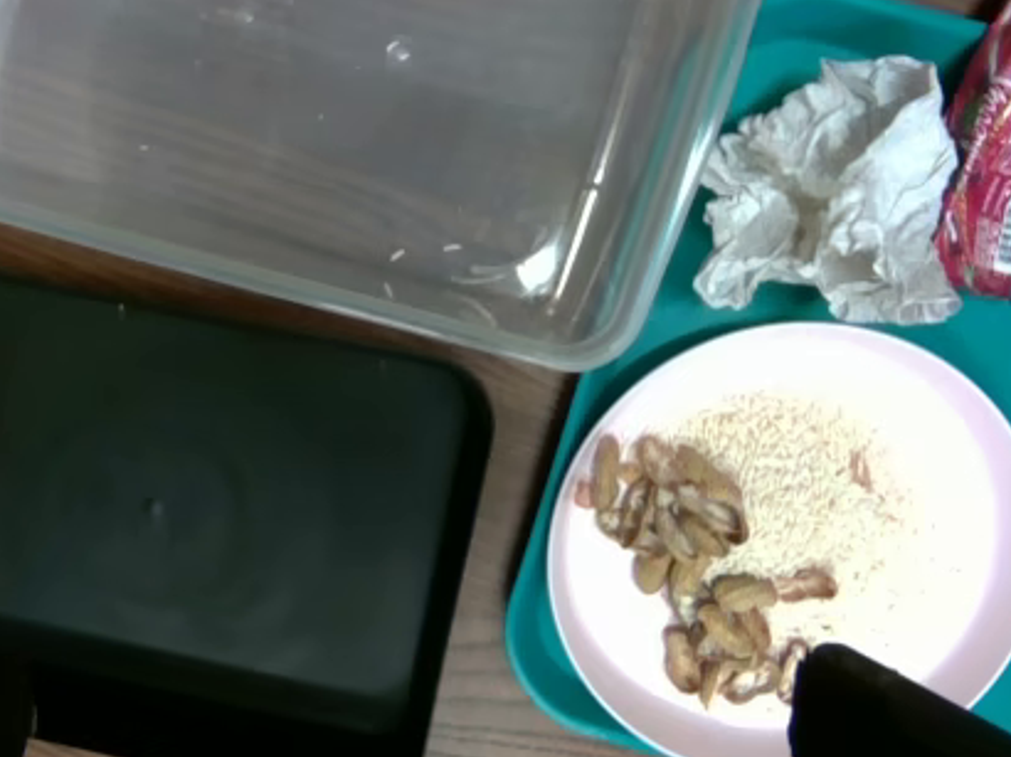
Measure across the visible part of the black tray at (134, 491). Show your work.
Real size ≈ 18.4 cm
Edges: (66, 742), (154, 312)
Size in the image = √((154 - 66)² + (742 - 312)²) = 439 px
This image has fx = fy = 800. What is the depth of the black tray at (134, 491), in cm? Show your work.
Depth = focal length × real size / size in the image = 800 × 18.4 / 439 = 33.5 cm
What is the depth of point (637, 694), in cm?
33.3
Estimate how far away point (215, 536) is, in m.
0.346
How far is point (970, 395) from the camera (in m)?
0.293
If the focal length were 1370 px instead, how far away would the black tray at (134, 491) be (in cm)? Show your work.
Depth = focal length × real size / size in the image = 1370 × 18.4 / 439 = 57.4 cm
